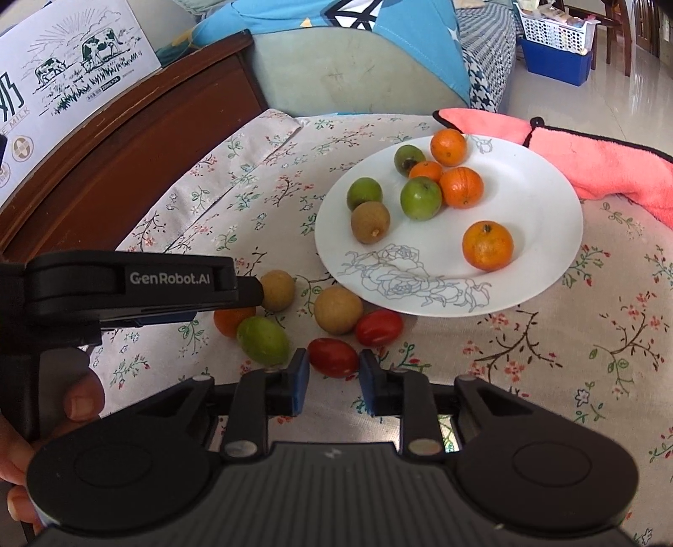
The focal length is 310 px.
Find the distance between the spot at [115, 384] and the camera. I need it in mm.
Answer:
~217 mm
Which is nearer to us in this shot, the spot at [80, 283] or the spot at [335, 199]?
Answer:
the spot at [80, 283]
How much distance separates the camera from the spot at [226, 390]? I need it in mm.
Answer:
~88 mm
How do the spot at [556, 92] and the spot at [194, 130] compare, which is closer to the camera?
Answer:
the spot at [194, 130]
please estimate depth for the spot at [166, 328]
I need it in mm.
Answer:
~240 mm
